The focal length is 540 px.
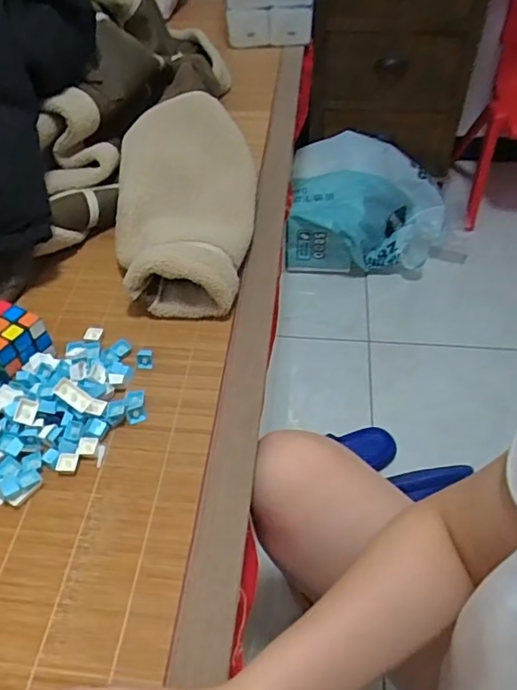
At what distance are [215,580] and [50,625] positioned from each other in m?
0.13

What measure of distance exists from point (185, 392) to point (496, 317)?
0.99 meters

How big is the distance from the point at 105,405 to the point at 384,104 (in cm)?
117.4

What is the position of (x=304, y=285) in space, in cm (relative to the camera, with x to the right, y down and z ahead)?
(12.1, -15.5, 141.8)

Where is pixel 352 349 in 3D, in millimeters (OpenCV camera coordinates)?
(217, 11, 1251)

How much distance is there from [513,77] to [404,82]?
0.28 meters

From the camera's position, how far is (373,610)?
36.6cm

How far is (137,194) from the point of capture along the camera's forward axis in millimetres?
730

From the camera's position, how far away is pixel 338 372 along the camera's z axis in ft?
3.94

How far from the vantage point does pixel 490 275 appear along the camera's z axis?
4.678 ft

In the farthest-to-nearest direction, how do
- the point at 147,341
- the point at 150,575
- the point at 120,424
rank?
1. the point at 147,341
2. the point at 120,424
3. the point at 150,575

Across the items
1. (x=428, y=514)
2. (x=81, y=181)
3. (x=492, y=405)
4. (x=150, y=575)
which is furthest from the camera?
(x=492, y=405)

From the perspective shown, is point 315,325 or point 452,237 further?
point 452,237

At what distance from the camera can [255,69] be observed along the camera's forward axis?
1163 millimetres

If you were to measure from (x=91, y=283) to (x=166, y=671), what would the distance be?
18.12 inches

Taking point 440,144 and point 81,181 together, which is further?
point 440,144

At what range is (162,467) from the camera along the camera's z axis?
0.52 m

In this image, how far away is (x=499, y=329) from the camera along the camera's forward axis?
1.29 m

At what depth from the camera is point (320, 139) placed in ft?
4.73

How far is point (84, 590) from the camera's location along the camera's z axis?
0.45m

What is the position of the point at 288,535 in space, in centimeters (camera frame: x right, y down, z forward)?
(2.9, 18.2, 52.0)

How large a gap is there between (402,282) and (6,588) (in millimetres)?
1167

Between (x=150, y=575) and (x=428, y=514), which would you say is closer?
(x=428, y=514)
